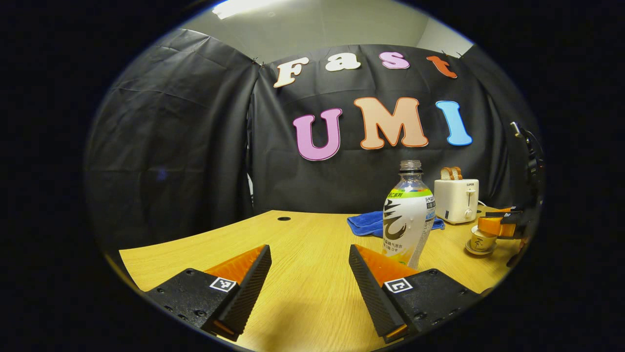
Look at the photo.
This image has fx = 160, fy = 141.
- closest between pixel column 382, row 137 and pixel column 259, row 92: pixel column 382, row 137
- pixel column 342, row 85 z distance from camera: 0.916 m
- pixel column 366, row 111 z distance from camera: 0.853 m
- range to pixel column 279, row 172: 1.043 m
